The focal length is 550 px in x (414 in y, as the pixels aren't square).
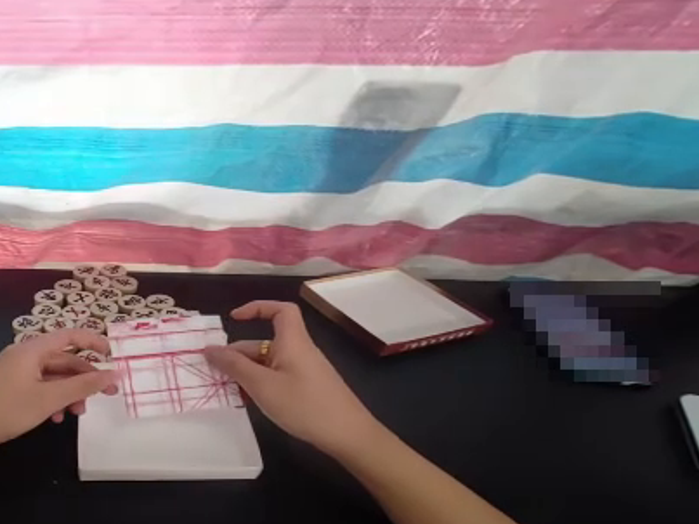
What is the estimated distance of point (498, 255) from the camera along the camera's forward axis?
70.3 centimetres

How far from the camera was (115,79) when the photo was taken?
1.200 ft

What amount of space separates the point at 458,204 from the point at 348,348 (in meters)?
0.194

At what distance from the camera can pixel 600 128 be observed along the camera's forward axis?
56.6 cm

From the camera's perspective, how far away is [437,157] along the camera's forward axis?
0.543 meters

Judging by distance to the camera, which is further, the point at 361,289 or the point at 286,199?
the point at 361,289

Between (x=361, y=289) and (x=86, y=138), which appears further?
(x=361, y=289)

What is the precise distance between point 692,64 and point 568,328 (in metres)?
0.272

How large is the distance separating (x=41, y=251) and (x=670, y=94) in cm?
52.4

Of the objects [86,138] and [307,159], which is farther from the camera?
[307,159]

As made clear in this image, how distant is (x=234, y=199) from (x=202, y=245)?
0.254ft

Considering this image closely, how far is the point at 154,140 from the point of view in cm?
42.0

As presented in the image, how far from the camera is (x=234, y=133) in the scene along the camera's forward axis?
0.442 metres

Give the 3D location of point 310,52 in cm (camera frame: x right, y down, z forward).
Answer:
(-2.9, -17.9, 40.2)

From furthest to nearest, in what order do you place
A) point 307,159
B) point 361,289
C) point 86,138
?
point 361,289
point 307,159
point 86,138

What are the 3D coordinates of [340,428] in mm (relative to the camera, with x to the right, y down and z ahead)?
(-3, 123, 321)

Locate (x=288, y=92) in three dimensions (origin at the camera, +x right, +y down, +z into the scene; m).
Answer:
(-0.044, -0.155, 0.419)

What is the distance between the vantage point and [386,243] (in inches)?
24.18

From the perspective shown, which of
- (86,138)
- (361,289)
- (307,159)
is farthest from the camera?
(361,289)

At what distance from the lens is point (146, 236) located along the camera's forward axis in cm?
50.3

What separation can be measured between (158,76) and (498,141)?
293 millimetres

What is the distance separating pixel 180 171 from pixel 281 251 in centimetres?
16.4

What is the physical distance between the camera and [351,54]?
41.4 centimetres
